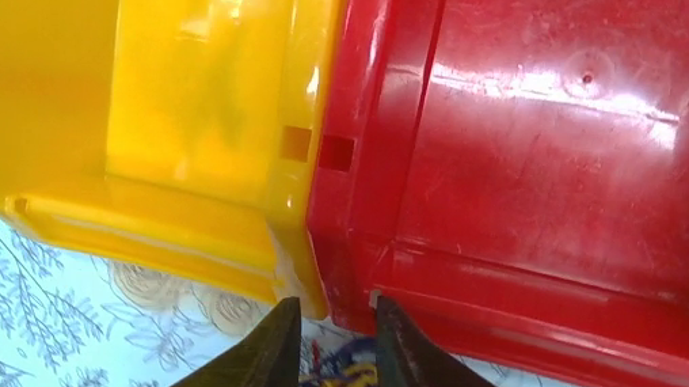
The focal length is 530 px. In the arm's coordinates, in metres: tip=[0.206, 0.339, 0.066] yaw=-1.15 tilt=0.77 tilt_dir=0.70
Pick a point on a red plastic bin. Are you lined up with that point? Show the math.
Red plastic bin: pixel (545, 174)
Spot straight below the gripper: (337, 310)
Gap right in the image ≈ 0.057 m
Gap up in the image ≈ 0.038 m
Image right, in the arm's axes = (cos(yaw), sin(yaw)) = (cos(-1.15), sin(-1.15)) = (0.408, -0.913)
Image up, in the arm's axes = (-sin(yaw), cos(yaw)) = (0.913, 0.408)
Move = gap right · image right + gap up · image up = 0.057 · (0.408, -0.913) + 0.038 · (0.913, 0.408) = (0.058, -0.037) m
New position = tip + move = (0.206, 0.339) + (0.058, -0.037) = (0.264, 0.302) m
Distance to move = √(0.058² + (-0.037)²) = 0.069 m
Lined up (within 0.02 m)? 0.069 ≥ 0.02, so no
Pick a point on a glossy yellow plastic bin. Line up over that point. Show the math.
Glossy yellow plastic bin: pixel (120, 69)
Spot straight below the gripper: (337, 310)
Gap right in the image ≈ -0.100 m
Gap up in the image ≈ 0.078 m
Image right, in the arm's axes = (cos(yaw), sin(yaw)) = (cos(-1.15), sin(-1.15)) = (0.408, -0.913)
Image up, in the arm's axes = (-sin(yaw), cos(yaw)) = (0.913, 0.408)
Move = gap right · image right + gap up · image up = -0.100 · (0.408, -0.913) + 0.078 · (0.913, 0.408) = (0.030, 0.123) m
New position = tip + move = (0.206, 0.339) + (0.030, 0.123) = (0.236, 0.462) m
Distance to move = √(0.030² + 0.123²) = 0.127 m
Already lined up (within 0.02 m)? 0.127 ≥ 0.02, so no
